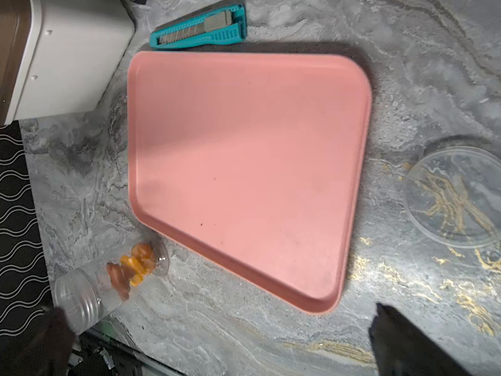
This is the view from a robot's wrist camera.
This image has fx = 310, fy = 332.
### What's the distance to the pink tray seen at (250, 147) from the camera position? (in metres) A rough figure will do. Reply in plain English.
Around 0.32 metres.

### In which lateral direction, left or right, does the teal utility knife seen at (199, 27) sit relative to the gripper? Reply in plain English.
Easy: left.

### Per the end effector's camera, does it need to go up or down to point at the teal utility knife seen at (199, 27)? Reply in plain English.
Up, as the camera sees it.

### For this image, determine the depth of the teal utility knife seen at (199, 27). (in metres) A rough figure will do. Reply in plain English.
Around 0.33 metres.

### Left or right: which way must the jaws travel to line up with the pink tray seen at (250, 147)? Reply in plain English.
Looks like right.

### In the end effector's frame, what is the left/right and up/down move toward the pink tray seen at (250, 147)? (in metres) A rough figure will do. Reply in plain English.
Shift 0.02 metres to the right and 0.05 metres down.

